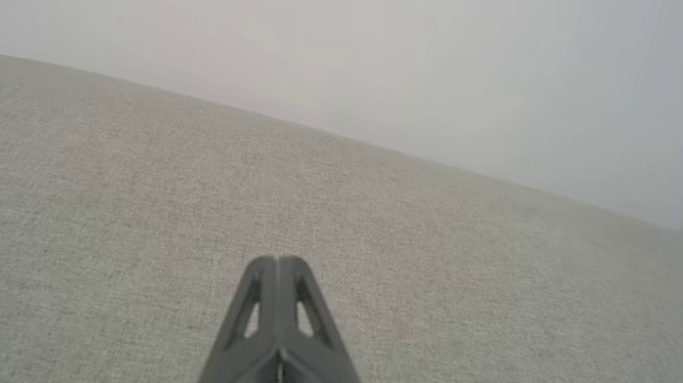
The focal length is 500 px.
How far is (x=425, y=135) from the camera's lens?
0.72 m

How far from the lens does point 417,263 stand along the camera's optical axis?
0.33 m

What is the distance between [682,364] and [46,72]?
1.773ft

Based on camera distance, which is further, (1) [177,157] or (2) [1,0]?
(2) [1,0]

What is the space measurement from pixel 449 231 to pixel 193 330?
0.683 feet

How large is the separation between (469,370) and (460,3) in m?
0.49

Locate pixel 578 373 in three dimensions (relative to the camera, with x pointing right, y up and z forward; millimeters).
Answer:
(130, -101, 291)

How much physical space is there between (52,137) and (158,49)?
0.33m

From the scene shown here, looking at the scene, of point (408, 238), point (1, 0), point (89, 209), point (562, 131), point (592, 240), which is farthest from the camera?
point (562, 131)

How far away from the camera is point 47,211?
0.861 ft

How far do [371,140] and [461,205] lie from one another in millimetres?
312

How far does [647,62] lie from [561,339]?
1.733 feet

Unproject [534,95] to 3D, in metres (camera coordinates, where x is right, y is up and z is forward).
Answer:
(0.256, 0.128, 0.700)

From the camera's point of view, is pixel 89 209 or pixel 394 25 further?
pixel 394 25

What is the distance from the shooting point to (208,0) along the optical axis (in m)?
0.59

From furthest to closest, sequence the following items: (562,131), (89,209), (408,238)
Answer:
(562,131), (408,238), (89,209)

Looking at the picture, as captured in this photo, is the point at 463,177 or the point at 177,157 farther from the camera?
the point at 463,177

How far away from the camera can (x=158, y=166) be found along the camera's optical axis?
1.101ft

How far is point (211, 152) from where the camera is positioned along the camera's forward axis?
0.38 metres

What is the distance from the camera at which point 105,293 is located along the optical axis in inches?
9.02

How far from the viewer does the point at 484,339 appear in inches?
11.33

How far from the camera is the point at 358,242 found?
326 millimetres

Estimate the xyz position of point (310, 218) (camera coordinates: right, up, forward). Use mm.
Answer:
(-21, -18, 332)
